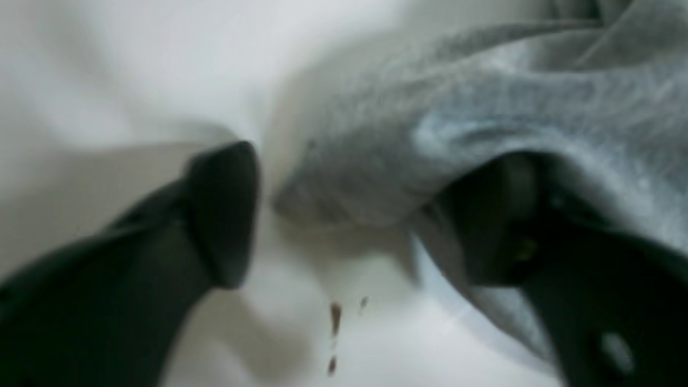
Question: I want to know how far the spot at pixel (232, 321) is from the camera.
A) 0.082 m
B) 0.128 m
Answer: B

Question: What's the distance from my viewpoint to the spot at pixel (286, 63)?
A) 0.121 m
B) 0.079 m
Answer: A

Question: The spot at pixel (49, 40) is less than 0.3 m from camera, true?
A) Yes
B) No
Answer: A

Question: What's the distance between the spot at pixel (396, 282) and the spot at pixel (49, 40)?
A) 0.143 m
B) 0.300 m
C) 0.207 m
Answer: A

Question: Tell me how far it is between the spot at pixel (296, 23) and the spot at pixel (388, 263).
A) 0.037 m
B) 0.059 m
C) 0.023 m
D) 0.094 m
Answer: D

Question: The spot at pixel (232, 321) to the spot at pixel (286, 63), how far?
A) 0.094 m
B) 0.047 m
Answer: A

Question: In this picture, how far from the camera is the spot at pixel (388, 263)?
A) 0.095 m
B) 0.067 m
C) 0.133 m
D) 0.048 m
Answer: C

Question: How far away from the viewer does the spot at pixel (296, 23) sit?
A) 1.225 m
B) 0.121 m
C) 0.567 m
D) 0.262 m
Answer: B

